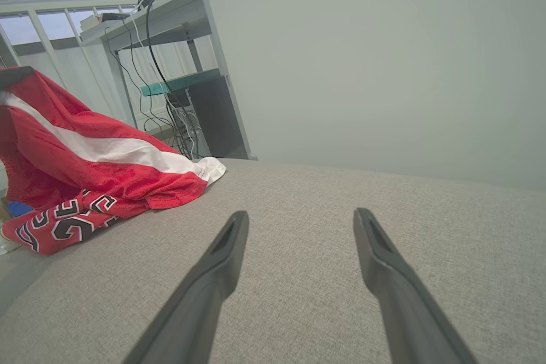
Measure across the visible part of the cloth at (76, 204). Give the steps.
Actual span ≈ 19.0 cm
Edge pixels: (53, 252), (117, 121)
Span in the image = √((117 - 53)² + (252 - 121)²) = 146 px
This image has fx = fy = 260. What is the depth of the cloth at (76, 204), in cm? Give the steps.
Distance from the camera = focal length × actual span / span in the image = 260 × 19.0 / 146 = 33.8 cm
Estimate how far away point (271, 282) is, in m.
0.217
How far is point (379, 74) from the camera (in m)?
0.559
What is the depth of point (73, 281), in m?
0.272
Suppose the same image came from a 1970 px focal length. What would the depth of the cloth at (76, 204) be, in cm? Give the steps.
Distance from the camera = focal length × actual span / span in the image = 1970 × 19.0 / 146 = 256.4 cm
